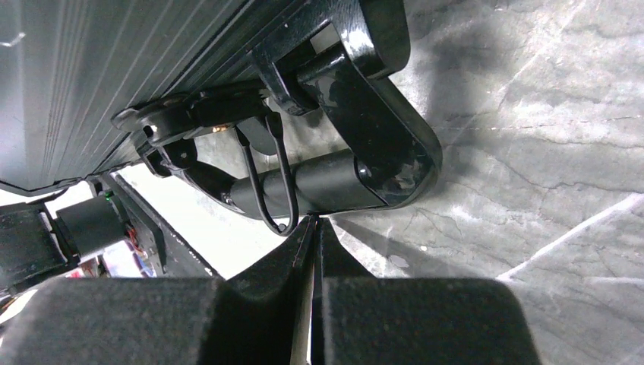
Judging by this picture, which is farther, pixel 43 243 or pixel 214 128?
pixel 43 243

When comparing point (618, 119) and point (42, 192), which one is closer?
point (618, 119)

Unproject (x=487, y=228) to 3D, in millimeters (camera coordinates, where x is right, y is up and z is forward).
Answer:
(52, -15, 107)

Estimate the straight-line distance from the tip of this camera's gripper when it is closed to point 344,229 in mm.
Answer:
15

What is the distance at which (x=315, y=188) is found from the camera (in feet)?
0.399

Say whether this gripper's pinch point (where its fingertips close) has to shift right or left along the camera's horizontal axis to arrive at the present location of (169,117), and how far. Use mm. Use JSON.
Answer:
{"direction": "left", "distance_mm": 41}

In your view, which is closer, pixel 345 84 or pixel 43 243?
pixel 345 84

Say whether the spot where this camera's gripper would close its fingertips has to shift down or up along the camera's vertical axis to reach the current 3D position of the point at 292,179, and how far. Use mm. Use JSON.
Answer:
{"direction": "up", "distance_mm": 19}

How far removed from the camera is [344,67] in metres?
0.073

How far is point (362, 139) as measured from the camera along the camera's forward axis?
0.088 meters

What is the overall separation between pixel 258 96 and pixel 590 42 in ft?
0.322

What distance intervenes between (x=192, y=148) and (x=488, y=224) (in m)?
0.130

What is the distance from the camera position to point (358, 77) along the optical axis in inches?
2.89

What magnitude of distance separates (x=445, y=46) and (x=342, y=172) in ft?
0.159

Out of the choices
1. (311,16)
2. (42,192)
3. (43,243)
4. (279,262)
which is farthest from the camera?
(43,243)

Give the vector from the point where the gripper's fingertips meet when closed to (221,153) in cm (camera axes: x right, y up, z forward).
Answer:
(-6.2, 3.6, 5.9)

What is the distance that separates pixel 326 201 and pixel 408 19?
6.6cm

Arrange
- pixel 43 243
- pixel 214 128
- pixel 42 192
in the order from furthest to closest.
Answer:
pixel 43 243 > pixel 42 192 > pixel 214 128

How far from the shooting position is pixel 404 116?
81 millimetres

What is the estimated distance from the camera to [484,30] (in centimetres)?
8.7

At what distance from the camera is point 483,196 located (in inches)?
4.09

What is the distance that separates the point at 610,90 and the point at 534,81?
16mm

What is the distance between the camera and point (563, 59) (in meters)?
0.078

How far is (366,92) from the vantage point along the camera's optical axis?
2.98 inches

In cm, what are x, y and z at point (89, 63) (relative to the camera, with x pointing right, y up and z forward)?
(-4.4, 2.2, 6.0)

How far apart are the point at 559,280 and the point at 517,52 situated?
2.64 inches

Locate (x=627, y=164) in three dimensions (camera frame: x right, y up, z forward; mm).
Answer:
(71, 4, 77)
